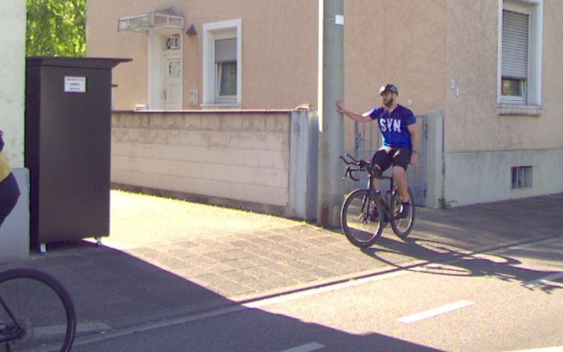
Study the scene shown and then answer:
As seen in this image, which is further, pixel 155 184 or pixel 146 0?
pixel 146 0

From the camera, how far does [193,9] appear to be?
16.9m

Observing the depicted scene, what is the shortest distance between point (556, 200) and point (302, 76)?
16.8 feet

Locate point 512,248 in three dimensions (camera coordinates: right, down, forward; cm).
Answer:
(278, 83, 928)

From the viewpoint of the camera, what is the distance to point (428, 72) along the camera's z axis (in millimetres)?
12681

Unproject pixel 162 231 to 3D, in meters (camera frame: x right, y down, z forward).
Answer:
(-1.43, 0.64, 8.63)

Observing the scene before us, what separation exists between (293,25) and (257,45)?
1136 millimetres

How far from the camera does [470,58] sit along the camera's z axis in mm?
12871

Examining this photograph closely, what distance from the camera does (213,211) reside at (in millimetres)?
10320

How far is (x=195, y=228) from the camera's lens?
8982mm

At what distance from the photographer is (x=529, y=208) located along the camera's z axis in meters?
12.4

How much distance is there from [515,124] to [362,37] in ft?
10.7

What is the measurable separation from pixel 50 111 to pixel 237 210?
155 inches

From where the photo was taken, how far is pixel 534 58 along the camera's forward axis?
14.8 meters

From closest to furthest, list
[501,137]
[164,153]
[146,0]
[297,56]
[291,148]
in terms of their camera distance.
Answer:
[291,148] → [164,153] → [501,137] → [297,56] → [146,0]

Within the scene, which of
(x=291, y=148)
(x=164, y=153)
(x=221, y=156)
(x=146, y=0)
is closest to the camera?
(x=291, y=148)

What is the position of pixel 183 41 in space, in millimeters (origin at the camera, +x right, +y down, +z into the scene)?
(-2391, -3128, 17259)

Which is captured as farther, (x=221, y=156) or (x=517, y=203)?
(x=517, y=203)

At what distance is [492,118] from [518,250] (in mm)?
4749

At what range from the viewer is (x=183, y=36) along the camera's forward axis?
1722cm

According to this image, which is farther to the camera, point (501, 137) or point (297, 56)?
point (297, 56)

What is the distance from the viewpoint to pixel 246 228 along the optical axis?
358 inches

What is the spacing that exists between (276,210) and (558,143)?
7572mm
